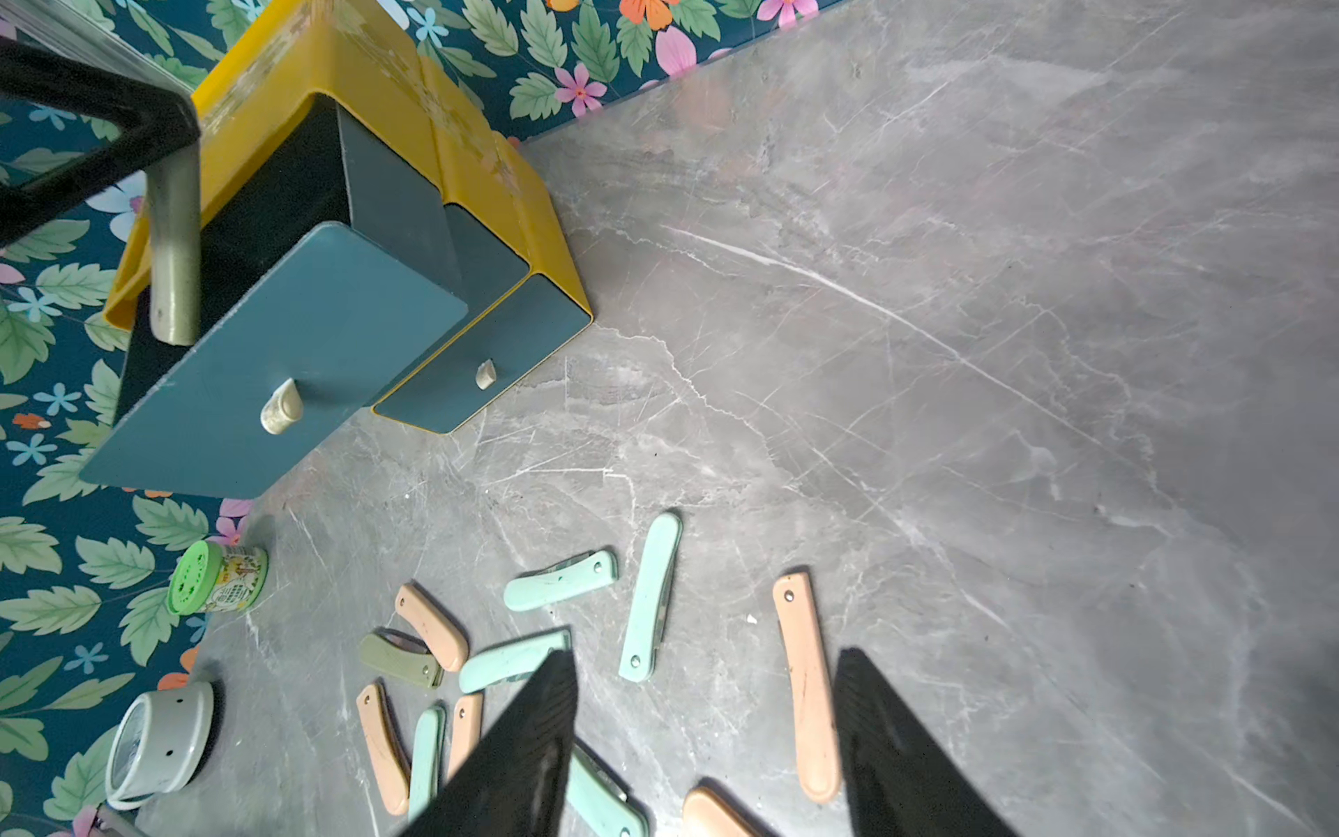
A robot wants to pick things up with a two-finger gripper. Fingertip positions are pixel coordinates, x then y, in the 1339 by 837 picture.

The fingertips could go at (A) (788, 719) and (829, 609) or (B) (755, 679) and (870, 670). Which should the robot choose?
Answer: B

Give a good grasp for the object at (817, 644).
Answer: [[774, 681], [850, 675]]

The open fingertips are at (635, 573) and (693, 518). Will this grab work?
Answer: No

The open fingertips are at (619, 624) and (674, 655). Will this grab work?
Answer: Yes

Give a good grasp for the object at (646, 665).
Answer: [[629, 561], [693, 571]]

